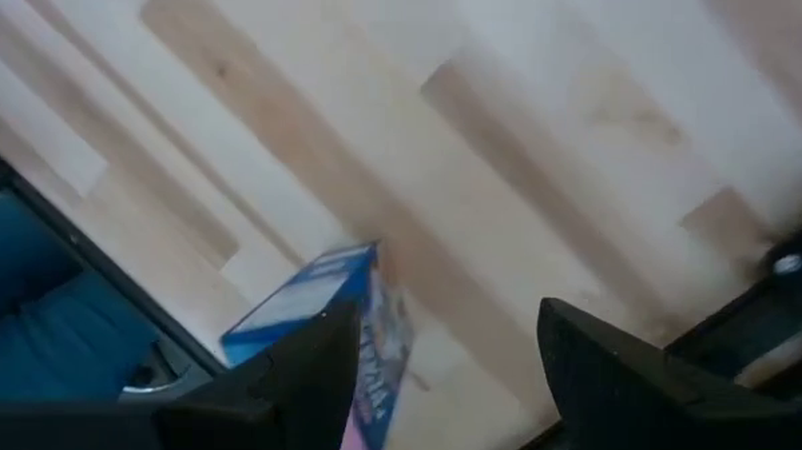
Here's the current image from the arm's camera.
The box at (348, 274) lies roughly four inches from the fingertips.
